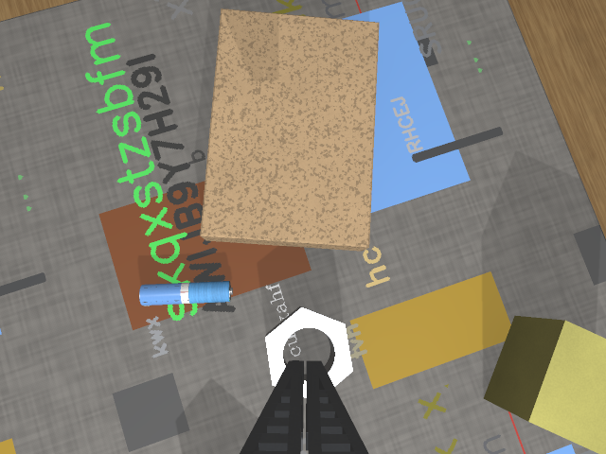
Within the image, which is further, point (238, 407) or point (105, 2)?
point (105, 2)

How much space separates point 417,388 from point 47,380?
185mm

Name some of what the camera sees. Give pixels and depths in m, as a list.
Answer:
- cube (554, 379): 0.211 m
- nut (306, 319): 0.234 m
- battery (186, 293): 0.243 m
- box (292, 131): 0.243 m

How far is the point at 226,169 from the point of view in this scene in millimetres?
239

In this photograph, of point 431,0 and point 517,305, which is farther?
point 431,0

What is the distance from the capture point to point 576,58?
1191 mm

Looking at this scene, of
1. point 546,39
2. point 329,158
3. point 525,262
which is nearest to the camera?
point 329,158

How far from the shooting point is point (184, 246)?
256 mm

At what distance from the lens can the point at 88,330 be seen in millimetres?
248

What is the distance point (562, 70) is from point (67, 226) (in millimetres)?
1251

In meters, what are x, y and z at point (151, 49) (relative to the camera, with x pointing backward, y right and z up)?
(-0.270, -0.083, 0.097)

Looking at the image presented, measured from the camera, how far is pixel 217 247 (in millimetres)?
257

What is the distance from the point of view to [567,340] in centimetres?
21.3

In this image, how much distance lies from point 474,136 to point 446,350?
0.117 metres

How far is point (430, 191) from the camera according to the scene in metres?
0.267

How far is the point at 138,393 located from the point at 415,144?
7.64 inches

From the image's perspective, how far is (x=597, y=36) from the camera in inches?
47.32

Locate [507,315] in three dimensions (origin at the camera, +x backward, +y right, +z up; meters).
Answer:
(-0.260, 0.108, -0.047)
